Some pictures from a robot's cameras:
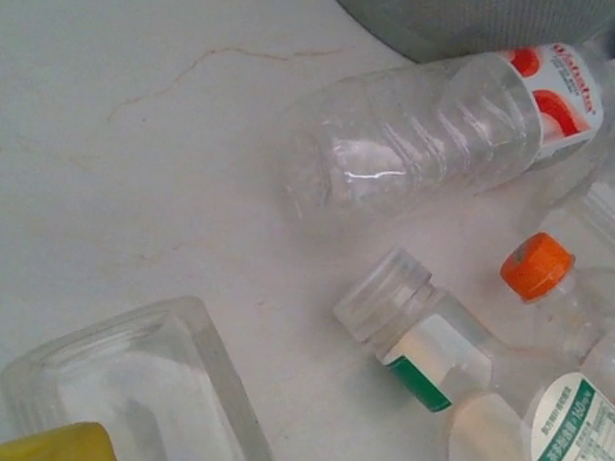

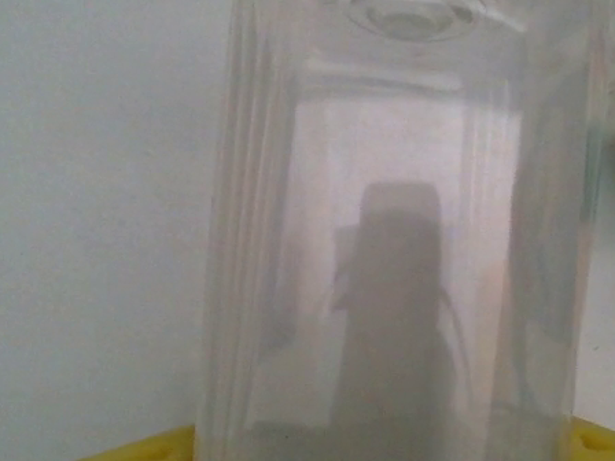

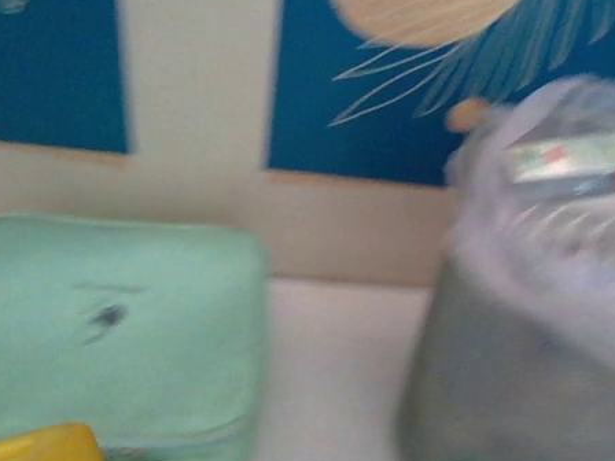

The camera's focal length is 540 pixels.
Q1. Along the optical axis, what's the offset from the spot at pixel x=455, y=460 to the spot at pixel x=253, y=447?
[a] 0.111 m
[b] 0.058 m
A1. a

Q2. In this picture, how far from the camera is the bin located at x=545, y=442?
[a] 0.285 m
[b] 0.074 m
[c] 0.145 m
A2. a

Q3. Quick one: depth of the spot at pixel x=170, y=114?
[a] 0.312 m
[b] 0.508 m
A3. b

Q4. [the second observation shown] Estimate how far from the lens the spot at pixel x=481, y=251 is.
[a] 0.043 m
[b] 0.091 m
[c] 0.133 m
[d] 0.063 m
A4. c

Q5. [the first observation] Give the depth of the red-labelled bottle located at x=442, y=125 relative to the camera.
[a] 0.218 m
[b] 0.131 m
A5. a

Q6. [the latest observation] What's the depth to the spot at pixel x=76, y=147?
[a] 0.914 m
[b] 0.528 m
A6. b

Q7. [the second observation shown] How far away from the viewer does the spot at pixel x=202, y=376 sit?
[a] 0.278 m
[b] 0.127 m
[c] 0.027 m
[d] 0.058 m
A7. b

